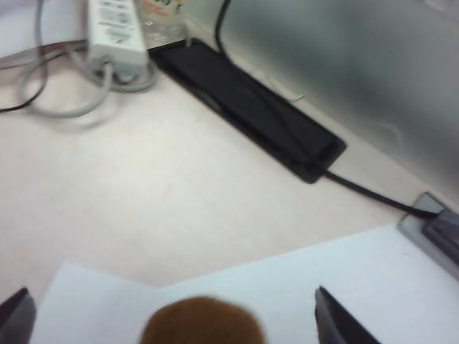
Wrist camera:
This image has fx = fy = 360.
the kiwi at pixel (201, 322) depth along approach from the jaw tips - 2.8 centimeters
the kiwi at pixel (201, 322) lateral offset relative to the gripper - 0.6 centimeters right
